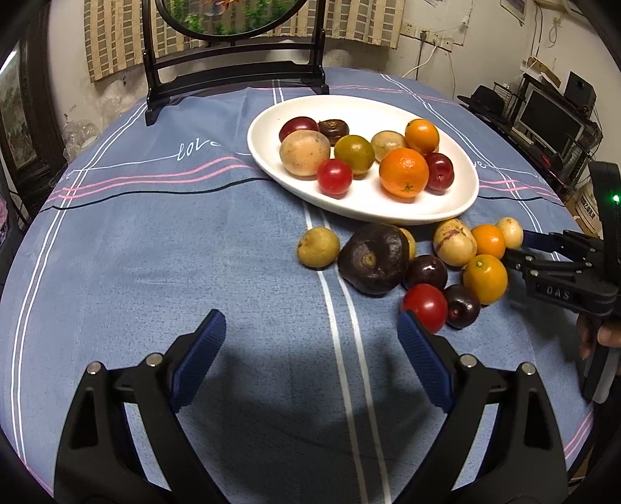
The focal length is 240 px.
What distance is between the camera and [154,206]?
0.187m

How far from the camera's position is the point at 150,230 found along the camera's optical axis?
171 millimetres

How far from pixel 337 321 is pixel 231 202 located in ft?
0.435

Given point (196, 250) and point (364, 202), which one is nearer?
point (196, 250)

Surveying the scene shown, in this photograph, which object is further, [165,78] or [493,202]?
[165,78]

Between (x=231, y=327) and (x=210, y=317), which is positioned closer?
(x=210, y=317)

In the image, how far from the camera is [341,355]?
129 millimetres

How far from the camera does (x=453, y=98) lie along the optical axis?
1.023 metres

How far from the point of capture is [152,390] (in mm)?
52

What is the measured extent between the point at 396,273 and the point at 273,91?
0.441 metres

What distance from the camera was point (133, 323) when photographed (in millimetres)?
124

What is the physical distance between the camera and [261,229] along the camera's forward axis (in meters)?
0.181

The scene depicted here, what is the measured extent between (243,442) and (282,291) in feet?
0.322

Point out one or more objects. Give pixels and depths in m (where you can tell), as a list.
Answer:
- red tomato (424, 307): 0.122 m
- big dark fruit (373, 258): 0.142 m
- black wooden mirror stand (233, 73)
- white oval plate (458, 193): 0.206 m
- blue striped cloth (155, 252): 0.159 m

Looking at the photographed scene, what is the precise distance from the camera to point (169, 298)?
0.139 m

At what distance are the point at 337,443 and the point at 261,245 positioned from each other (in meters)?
0.141

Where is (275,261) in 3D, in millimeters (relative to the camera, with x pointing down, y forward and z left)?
(11, 165, 24)

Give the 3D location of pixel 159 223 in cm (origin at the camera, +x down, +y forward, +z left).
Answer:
(-1.9, 17.6, 13.0)
